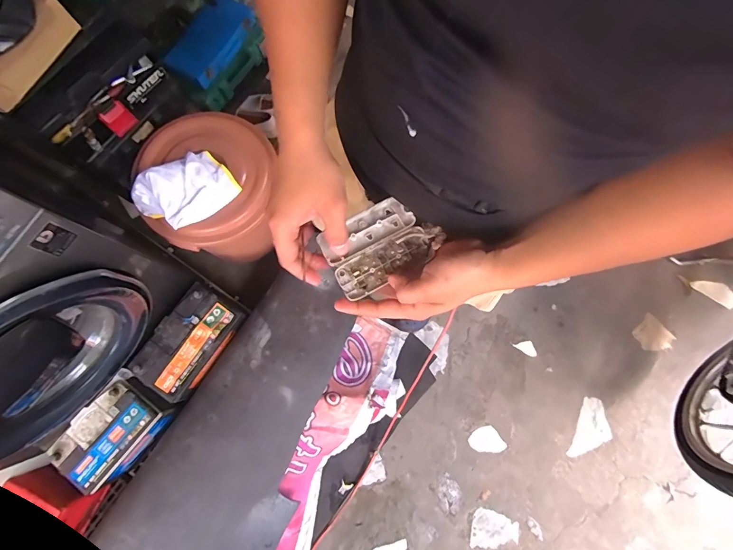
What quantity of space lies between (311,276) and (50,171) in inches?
48.39

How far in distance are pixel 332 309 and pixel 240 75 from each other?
0.834 metres

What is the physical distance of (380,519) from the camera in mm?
1163

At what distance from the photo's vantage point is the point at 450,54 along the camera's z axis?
24.3 cm

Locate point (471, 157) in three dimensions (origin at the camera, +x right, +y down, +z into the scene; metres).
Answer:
(0.085, -0.095, 0.299)

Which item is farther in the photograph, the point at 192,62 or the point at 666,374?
the point at 666,374

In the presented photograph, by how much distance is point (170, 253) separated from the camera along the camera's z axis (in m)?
1.303

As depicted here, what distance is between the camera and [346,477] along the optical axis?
1.175 meters

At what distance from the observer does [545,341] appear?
130.4cm

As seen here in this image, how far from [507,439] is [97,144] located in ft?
4.898

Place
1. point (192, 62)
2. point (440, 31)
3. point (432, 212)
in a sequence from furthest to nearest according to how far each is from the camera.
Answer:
1. point (192, 62)
2. point (432, 212)
3. point (440, 31)

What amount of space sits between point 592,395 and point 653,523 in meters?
0.391

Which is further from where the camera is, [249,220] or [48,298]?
[249,220]

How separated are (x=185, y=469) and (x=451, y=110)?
3.544 ft

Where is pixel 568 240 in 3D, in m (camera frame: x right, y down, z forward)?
(0.192, -0.033, 0.351)

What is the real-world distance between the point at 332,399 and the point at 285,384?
0.146 meters

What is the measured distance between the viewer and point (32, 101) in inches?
32.12

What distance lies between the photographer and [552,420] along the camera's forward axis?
1246 millimetres

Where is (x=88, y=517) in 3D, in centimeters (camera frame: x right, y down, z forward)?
(-81.8, 71.5, 108.5)

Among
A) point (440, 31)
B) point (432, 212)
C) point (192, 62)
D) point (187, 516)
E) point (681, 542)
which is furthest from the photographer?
point (681, 542)

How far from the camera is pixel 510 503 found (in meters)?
1.167

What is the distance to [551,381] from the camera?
1.271 m
